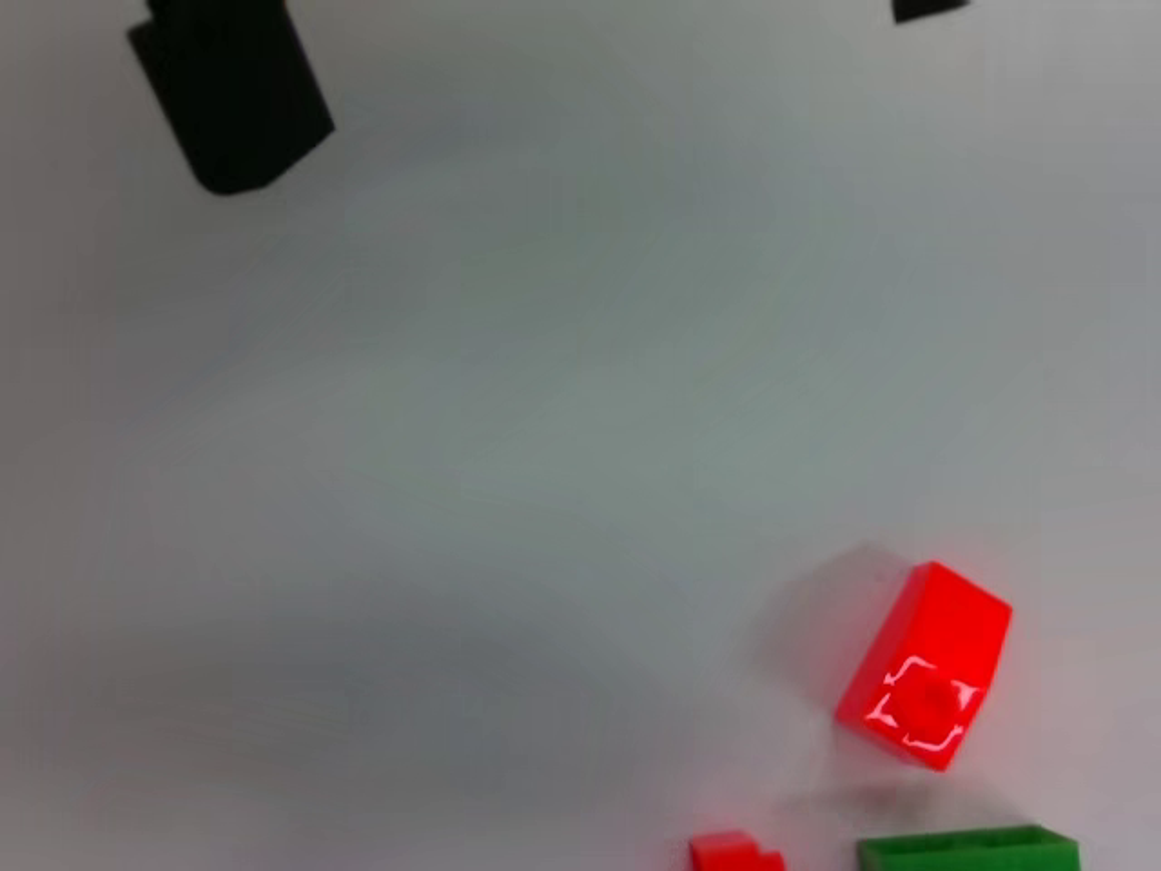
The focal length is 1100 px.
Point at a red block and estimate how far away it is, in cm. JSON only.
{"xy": [920, 685], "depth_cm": 17.7}
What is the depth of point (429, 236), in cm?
20.6
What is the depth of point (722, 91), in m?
0.211
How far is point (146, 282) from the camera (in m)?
0.205
